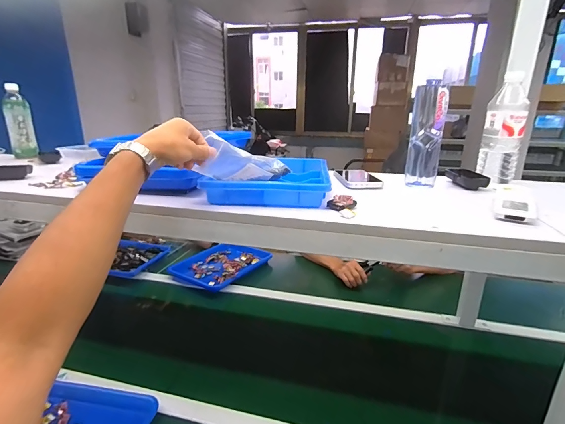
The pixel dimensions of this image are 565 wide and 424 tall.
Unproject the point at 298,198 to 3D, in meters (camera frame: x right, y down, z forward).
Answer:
(0.026, -0.022, 0.523)

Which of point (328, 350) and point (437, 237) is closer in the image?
point (437, 237)

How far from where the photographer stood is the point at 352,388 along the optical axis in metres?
1.11

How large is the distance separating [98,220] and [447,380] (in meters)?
0.99

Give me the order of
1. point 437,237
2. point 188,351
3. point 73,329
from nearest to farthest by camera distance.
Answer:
point 73,329 → point 437,237 → point 188,351

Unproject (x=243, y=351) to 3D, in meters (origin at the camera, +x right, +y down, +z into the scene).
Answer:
(-0.149, 0.535, 1.224)

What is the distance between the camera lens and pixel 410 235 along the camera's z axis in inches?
17.54

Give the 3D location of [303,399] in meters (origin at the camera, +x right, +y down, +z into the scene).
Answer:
(0.078, 0.691, 1.175)

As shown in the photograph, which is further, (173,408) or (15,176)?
(15,176)

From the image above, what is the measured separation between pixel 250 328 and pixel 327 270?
376 millimetres

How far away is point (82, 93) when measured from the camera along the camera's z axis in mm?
2287

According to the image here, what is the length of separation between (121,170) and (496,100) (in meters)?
0.68

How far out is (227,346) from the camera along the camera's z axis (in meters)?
1.25

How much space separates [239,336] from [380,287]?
56.7 centimetres

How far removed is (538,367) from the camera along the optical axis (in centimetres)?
69.8

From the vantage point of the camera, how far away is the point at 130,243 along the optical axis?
126.9cm

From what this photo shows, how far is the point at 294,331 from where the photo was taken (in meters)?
1.23

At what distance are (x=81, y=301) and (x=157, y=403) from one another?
0.40m

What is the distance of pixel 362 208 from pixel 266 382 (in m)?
0.97

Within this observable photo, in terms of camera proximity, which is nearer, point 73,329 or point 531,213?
point 73,329

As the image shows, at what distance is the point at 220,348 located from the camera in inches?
49.13

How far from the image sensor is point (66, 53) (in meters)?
2.05

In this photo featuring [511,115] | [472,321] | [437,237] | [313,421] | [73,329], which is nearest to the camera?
[73,329]
